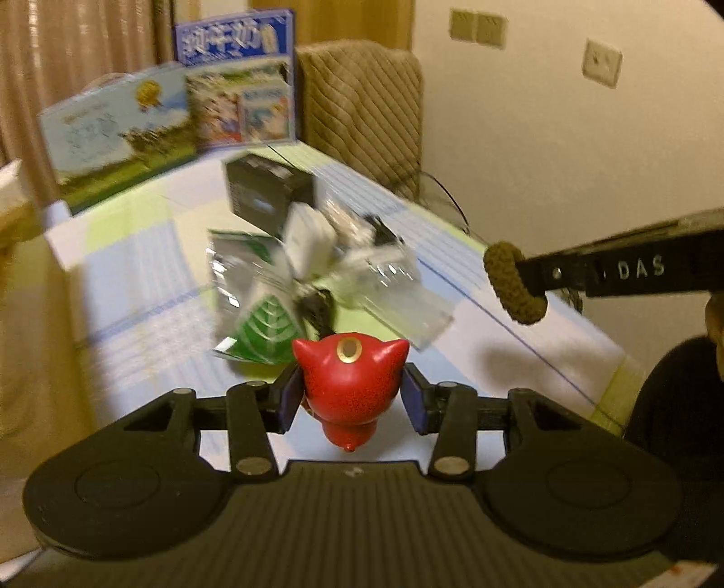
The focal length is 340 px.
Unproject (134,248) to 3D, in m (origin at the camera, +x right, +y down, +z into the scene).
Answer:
(-0.297, -0.053, 0.386)

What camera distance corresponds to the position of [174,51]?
0.44 meters

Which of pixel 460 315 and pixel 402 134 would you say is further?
pixel 402 134

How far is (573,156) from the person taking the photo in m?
0.61

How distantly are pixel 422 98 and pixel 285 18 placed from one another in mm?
521

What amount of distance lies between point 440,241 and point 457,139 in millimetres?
592

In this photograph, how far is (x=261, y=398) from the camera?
0.333 feet

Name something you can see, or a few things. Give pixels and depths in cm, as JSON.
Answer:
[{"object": "table", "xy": [150, 290], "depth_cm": 33.0}, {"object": "black box", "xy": [269, 192], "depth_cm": 33.9}, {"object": "red horned figurine", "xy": [351, 394], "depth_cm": 12.4}, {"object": "green-and-silver leaf-print packet", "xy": [260, 326], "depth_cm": 25.1}]

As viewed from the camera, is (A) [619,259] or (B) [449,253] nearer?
(A) [619,259]

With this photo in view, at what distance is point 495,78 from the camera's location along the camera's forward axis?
2.162 feet

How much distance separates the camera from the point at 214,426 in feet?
0.31

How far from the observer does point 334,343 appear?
0.442ft

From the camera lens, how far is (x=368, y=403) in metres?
0.13

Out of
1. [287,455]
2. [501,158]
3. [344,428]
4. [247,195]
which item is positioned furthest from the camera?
[501,158]

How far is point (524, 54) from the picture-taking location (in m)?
0.57

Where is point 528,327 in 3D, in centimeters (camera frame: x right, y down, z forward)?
(17.3, 4.0, 30.1)

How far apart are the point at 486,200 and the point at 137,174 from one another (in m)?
0.85

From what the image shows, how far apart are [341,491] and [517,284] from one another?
0.19 meters
